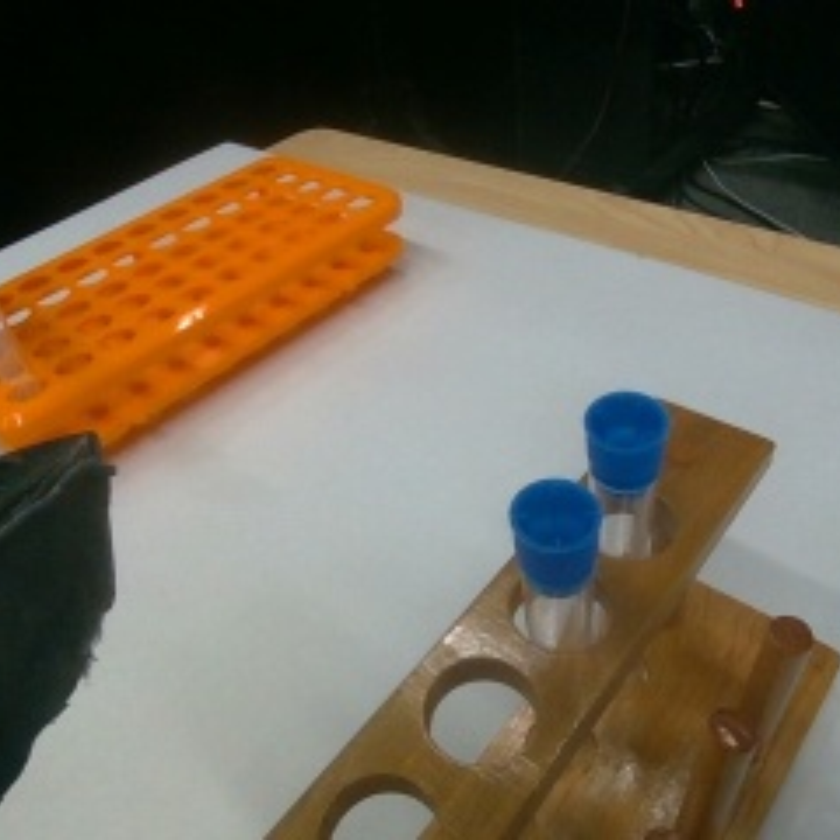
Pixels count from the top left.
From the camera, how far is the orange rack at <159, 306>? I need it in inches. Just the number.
14.5
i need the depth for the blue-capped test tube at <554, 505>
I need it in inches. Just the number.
5.5
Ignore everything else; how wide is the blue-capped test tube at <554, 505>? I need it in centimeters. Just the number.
1.3
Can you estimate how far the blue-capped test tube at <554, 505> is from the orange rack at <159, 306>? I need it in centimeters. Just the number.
28.0
